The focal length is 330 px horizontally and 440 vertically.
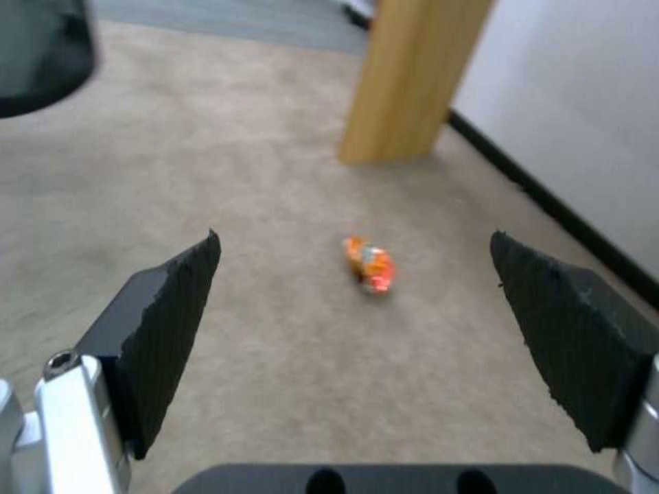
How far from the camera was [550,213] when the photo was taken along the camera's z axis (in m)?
0.899

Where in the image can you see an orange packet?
(371, 266)

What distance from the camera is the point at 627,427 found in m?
0.075

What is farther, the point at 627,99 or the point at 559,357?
the point at 627,99

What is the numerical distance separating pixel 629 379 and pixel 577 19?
1.049 meters

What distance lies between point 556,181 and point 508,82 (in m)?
0.248

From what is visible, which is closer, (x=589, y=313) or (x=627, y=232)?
(x=589, y=313)

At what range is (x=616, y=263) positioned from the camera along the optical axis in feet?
2.676

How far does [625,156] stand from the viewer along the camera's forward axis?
78.9cm

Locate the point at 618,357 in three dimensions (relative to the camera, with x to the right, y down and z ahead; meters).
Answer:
(0.064, 0.019, 0.073)

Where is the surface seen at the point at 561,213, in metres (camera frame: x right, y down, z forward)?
(0.619, -0.061, 0.880)

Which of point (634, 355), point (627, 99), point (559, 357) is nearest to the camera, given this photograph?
point (634, 355)

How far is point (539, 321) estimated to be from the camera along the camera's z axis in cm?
9.8

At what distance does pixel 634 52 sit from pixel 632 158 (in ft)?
0.586

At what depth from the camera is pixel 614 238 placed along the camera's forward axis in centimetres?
82.6

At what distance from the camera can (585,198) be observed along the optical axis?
85.3 cm

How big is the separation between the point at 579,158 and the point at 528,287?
37.89 inches

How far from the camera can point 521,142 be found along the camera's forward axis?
0.934 metres
